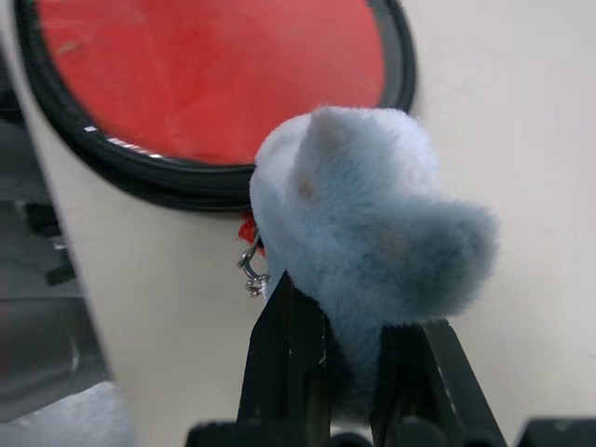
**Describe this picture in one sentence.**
A black gripper holds a fluffy pale blue-grey plush item above a light tabletop, near a round red object with a black rim.

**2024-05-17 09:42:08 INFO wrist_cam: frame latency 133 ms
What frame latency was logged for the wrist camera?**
133 ms

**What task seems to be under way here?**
Picking up or moving a plush item

**Taking depth into account, what's the distance between the spot at pixel (x=103, y=296) and the point seen at (x=372, y=224)?**
Straight-line distance, the spot at pixel (x=103, y=296) to the point seen at (x=372, y=224): 11.8cm.

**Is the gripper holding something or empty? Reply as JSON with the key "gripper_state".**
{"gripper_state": "holding something"}

